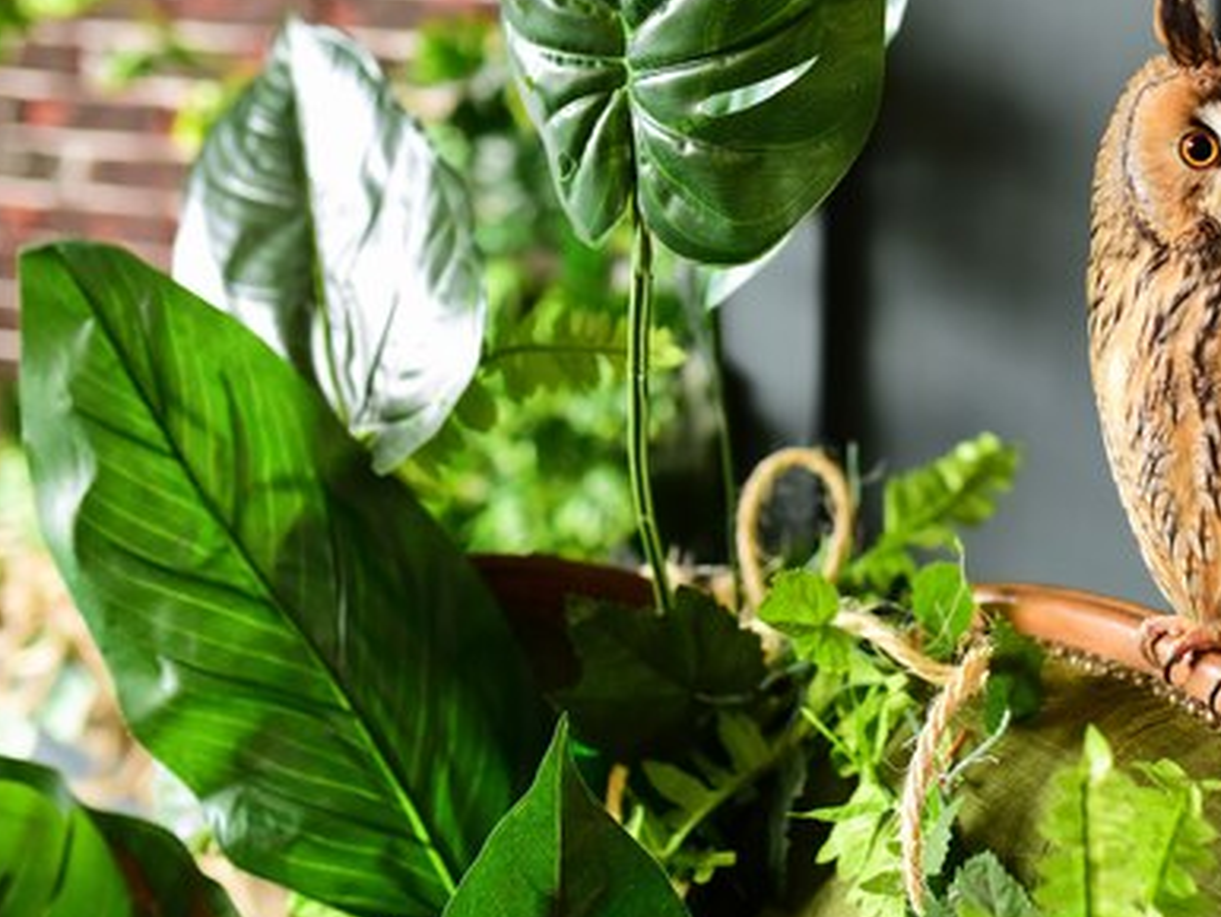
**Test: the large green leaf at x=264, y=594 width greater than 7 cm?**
yes

